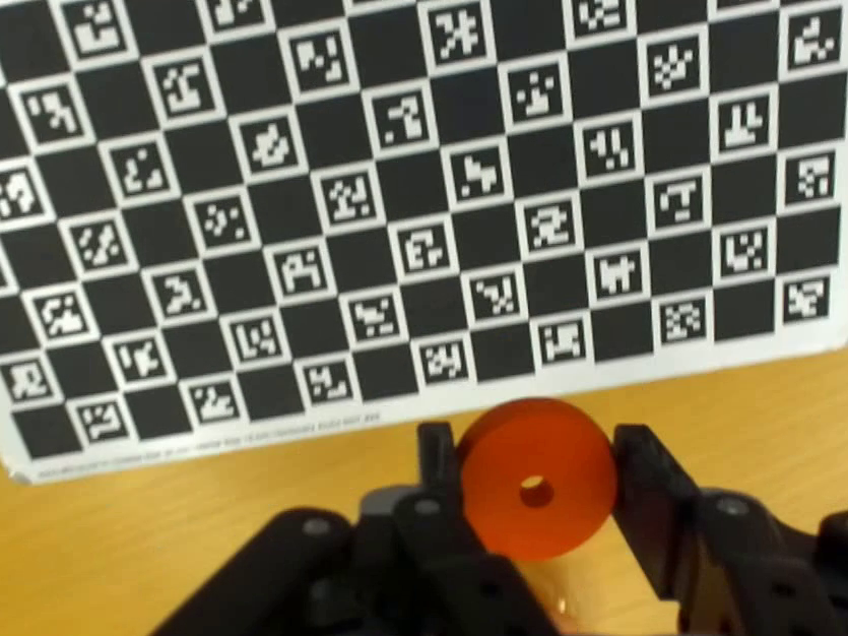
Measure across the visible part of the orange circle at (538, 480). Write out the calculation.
Real size: about 3.7 cm
Edge pixels: (529, 400), (548, 560)
Size in pixels = sqrt((548 - 529)^2 + (560 - 400)^2) = 161 px
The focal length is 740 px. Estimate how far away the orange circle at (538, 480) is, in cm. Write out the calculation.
Distance from the camera = focal length * real size / size in pixels = 740 * 3.7 / 161 = 17.0 cm
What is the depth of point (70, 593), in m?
0.291
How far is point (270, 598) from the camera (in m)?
0.101
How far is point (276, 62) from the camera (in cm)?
21.4
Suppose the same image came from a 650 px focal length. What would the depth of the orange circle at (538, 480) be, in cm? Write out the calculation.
Distance from the camera = focal length * real size / size in pixels = 650 * 3.7 / 161 = 14.9 cm
